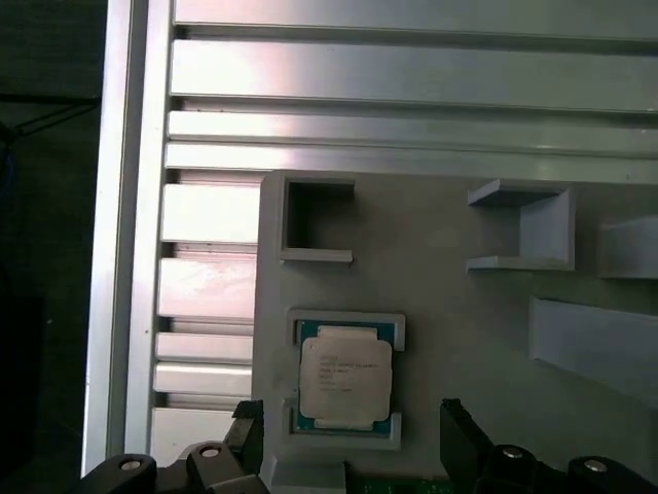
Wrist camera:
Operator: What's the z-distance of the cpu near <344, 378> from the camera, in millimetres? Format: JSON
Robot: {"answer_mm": 192}
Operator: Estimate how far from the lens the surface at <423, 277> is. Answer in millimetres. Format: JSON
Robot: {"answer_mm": 209}
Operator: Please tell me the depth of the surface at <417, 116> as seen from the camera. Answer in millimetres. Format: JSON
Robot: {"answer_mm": 220}
